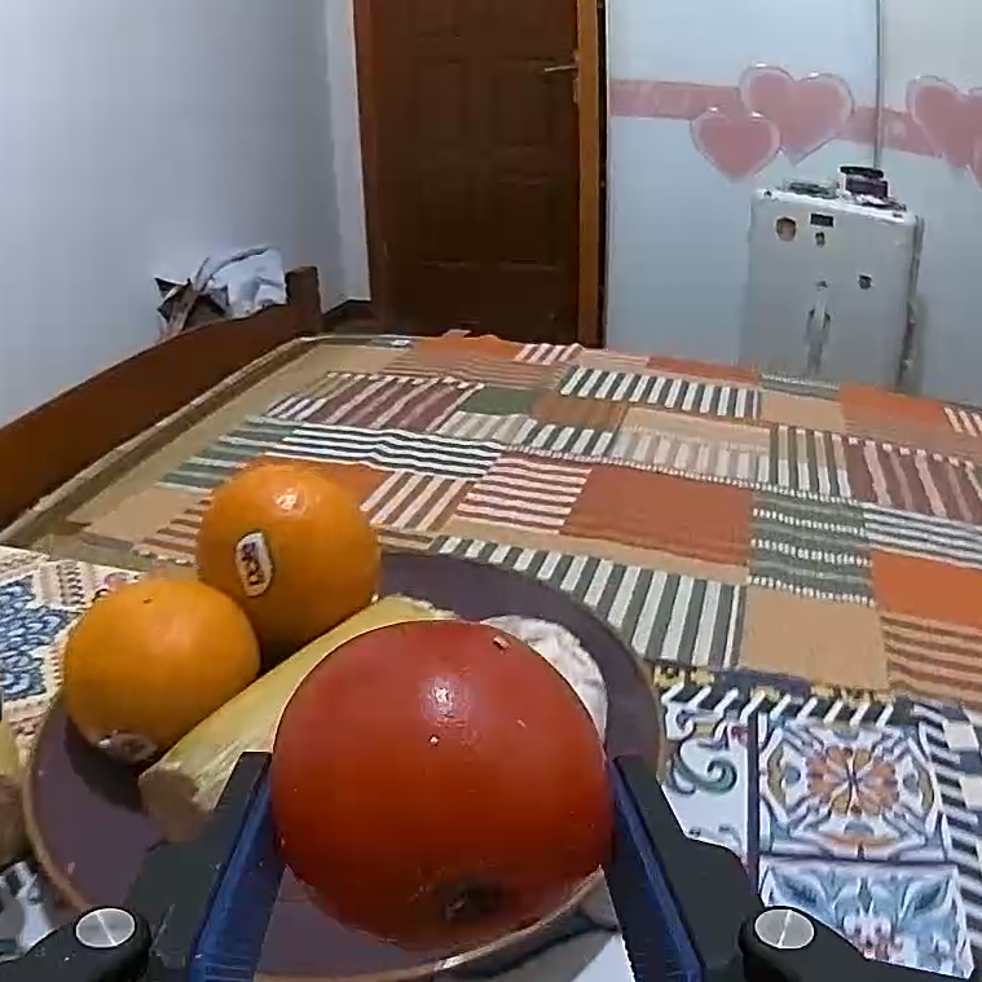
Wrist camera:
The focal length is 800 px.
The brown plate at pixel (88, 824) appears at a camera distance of 8.3 inches.
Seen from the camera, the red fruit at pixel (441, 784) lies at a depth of 3.8 inches.
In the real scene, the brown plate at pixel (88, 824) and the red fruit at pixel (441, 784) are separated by 6.2 inches, point to point.
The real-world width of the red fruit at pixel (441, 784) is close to 1.8 inches.
